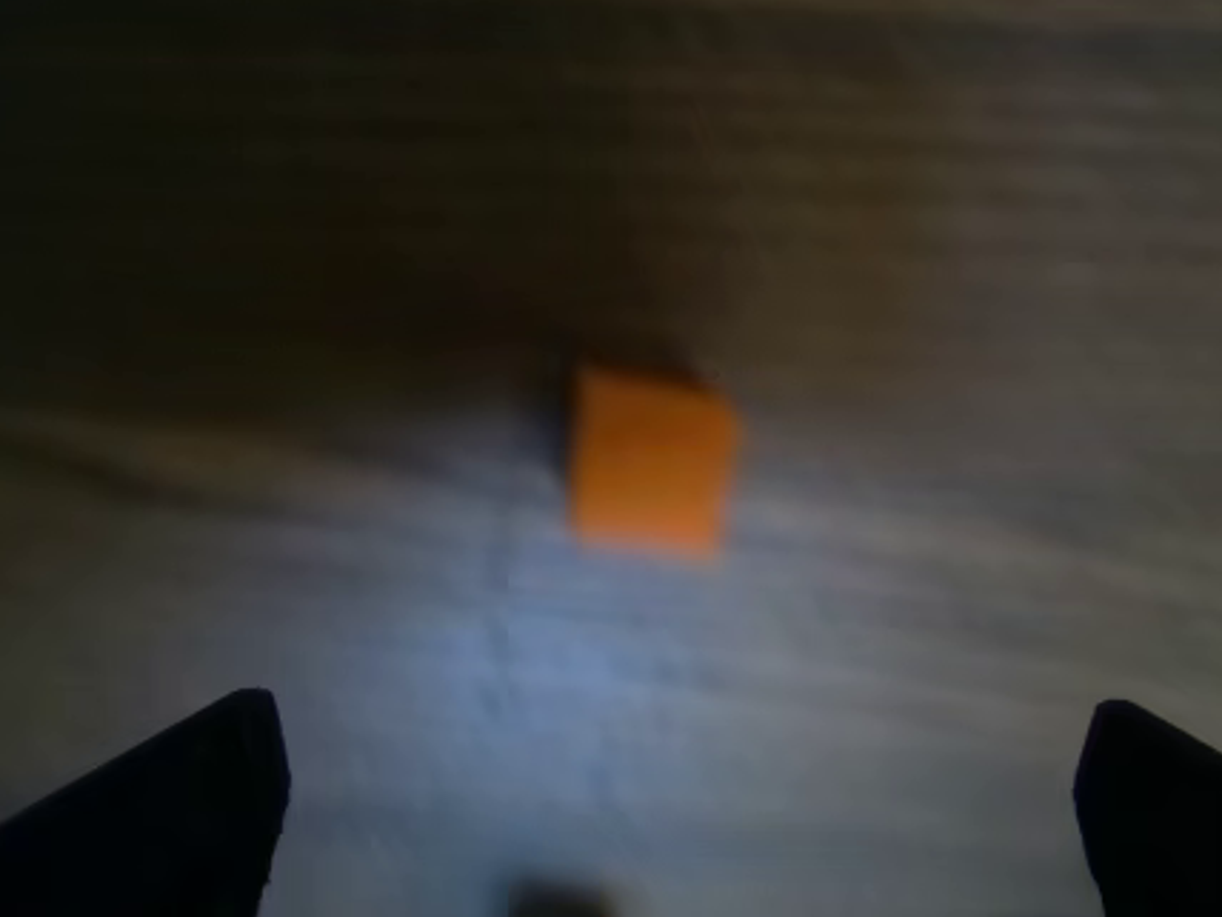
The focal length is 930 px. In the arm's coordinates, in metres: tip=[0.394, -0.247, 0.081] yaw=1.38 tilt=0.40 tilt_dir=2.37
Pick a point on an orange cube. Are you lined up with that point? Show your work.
Orange cube: pixel (649, 461)
Going straight down, the gripper lands at: (602, 535)
Error right in the picture ≈ 0.007 m
Error up in the picture ≈ 0.019 m
Picture right, in the arm's axes = (cos(yaw), sin(yaw)) = (cos(1.38), sin(1.38)) = (0.190, 0.982)
Picture up, in the arm's axes = (-sin(yaw), cos(yaw)) = (-0.982, 0.190)
Move = error right × picture right + error up × picture up = 0.007 × (0.190, 0.982) + 0.019 × (-0.982, 0.190) = (-0.017, 0.010) m
New position = tip + move = (0.394, -0.247) + (-0.017, 0.010) = (0.377, -0.237) m
Distance to move = √((-0.017)² + 0.010²) = 0.01972 m
Lined up (within 0.02 m)? 0.01972 < 0.02, so yes
